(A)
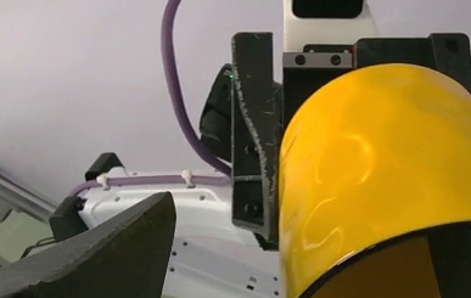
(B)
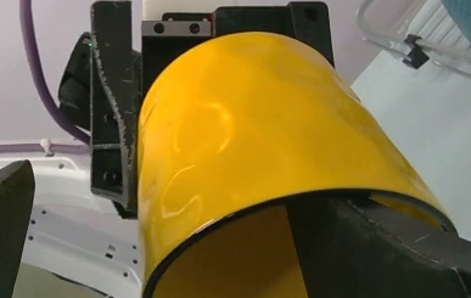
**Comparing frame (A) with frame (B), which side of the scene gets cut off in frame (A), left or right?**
right

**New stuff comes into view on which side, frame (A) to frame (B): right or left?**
right

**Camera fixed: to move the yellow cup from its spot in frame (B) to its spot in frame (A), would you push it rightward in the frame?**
yes

